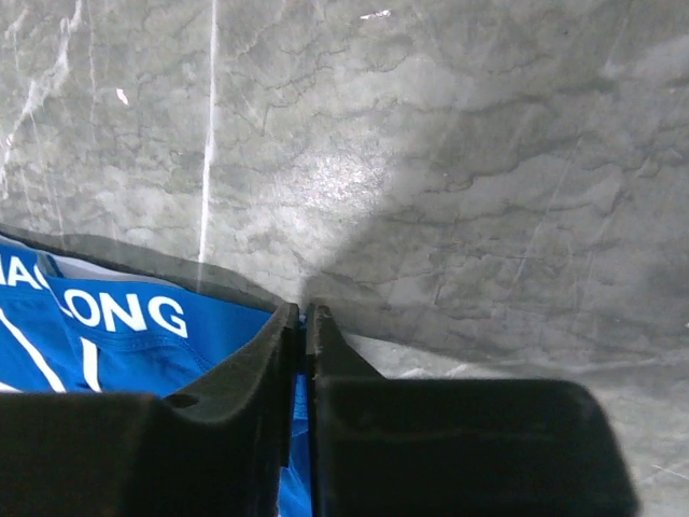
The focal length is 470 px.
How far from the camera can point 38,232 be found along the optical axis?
0.686ft

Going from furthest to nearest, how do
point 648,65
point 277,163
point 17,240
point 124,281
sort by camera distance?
point 17,240 > point 124,281 > point 277,163 > point 648,65

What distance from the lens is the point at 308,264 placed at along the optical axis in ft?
0.467

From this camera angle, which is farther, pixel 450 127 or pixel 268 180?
pixel 268 180

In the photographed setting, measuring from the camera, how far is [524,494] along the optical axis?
0.031 meters

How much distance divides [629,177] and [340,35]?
0.065m

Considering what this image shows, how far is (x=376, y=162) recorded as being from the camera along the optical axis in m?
0.114

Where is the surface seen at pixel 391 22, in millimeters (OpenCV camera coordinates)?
(9, -48, 95)

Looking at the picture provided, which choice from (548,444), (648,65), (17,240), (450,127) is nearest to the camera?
(548,444)

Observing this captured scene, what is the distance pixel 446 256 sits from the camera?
0.391ft

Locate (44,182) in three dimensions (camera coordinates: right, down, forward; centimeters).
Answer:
(-12.3, -3.1, 18.4)

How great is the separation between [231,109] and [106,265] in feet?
0.368

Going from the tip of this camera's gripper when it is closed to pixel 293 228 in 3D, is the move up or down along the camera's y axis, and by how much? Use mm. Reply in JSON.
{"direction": "up", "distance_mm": 27}

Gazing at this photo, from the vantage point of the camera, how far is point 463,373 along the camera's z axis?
0.136m

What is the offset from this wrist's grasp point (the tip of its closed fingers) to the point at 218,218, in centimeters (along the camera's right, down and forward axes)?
(-2.9, -3.1, 0.1)

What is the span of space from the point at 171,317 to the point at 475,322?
0.112m

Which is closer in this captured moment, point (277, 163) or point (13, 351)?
point (277, 163)

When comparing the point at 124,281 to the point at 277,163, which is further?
the point at 124,281

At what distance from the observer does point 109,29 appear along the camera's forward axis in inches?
5.05

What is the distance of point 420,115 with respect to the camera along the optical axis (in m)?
0.103

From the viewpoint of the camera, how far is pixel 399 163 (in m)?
0.111

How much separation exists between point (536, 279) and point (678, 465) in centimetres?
6.3

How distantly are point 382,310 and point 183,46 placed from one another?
0.298 ft

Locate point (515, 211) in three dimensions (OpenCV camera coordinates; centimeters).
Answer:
(3.8, -1.0, 10.5)

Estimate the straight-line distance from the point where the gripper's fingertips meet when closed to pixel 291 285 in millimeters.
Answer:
11

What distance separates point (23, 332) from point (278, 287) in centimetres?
18.1

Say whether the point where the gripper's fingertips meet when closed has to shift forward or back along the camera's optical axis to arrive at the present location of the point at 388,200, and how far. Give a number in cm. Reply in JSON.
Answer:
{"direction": "back", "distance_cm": 3.1}
